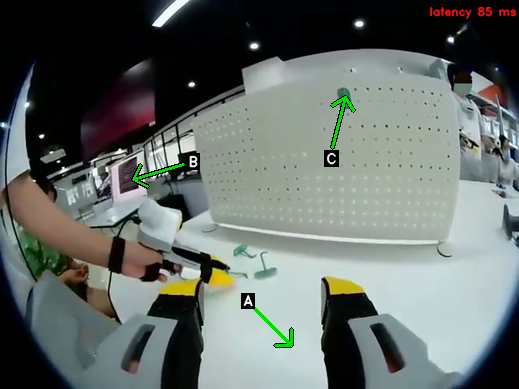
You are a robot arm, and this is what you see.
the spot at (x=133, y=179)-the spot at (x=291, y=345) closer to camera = The spot at (x=291, y=345)
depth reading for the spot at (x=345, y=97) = 10.4 inches
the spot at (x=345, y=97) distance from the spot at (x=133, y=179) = 35.1 inches
